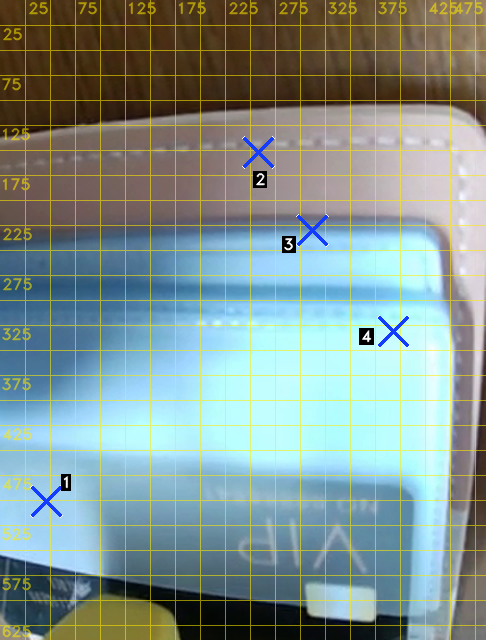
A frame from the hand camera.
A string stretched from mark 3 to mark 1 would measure 6 centimetres.
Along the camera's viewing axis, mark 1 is 10 centimetres out.
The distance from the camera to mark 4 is 7 centimetres.
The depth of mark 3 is 7 centimetres.
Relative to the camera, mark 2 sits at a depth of 7 centimetres.
